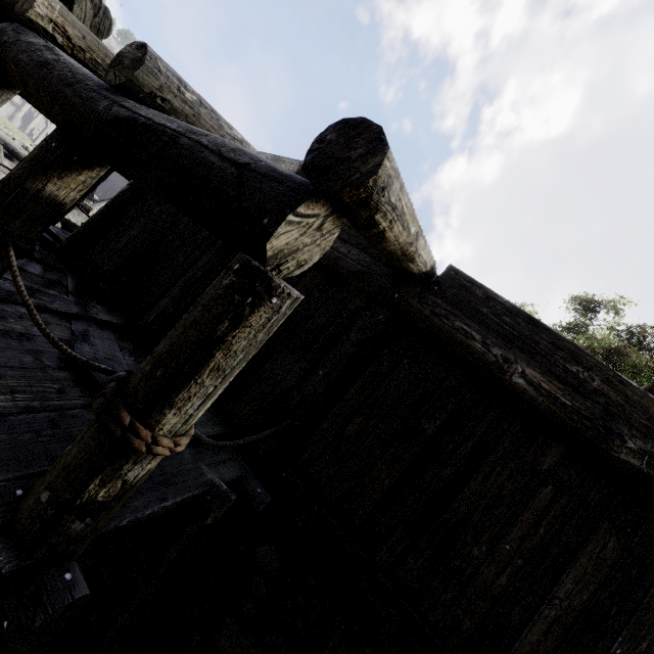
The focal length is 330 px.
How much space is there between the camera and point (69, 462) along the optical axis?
1595 mm

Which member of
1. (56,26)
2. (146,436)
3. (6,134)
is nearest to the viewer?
(146,436)

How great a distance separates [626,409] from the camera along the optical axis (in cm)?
295

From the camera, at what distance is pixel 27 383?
2449 mm

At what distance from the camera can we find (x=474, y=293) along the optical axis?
3.53m

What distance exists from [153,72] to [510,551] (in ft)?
16.3

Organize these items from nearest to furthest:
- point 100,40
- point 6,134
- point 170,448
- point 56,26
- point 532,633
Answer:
point 170,448
point 532,633
point 56,26
point 100,40
point 6,134

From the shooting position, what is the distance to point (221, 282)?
1654 millimetres

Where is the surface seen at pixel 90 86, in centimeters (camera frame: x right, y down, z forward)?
(-185, -189, 256)

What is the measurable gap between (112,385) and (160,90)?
250 cm

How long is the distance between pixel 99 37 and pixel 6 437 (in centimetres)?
466

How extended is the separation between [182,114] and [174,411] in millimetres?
2707

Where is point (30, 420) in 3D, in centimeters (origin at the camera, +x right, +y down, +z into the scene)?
(-198, 62, 218)

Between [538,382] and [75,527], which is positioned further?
[538,382]

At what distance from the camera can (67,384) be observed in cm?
271

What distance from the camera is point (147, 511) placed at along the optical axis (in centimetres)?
220

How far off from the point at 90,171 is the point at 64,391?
181 cm

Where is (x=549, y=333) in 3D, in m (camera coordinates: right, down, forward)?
(2.24, 0.07, 3.29)

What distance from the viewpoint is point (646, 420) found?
289 cm

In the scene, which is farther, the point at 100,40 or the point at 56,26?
the point at 100,40

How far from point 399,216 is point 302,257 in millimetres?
669

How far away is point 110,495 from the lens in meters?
1.64

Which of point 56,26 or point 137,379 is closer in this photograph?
point 137,379
